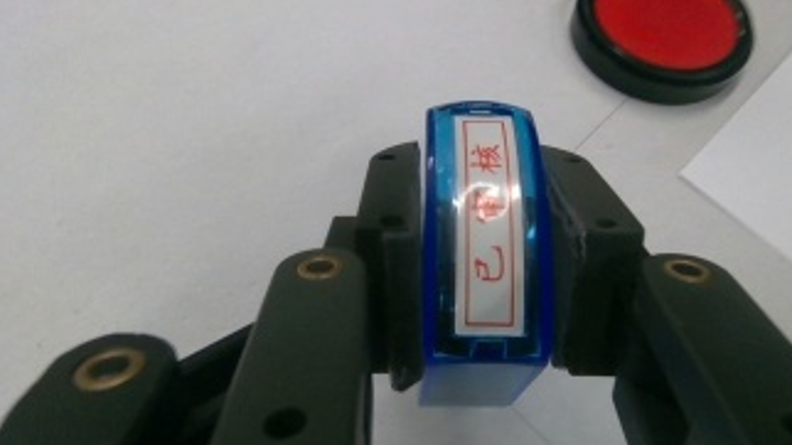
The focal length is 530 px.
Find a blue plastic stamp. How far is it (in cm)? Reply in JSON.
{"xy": [485, 210], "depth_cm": 9.6}
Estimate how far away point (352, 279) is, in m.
0.077
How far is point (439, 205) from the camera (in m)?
0.097
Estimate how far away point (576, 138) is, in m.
0.191
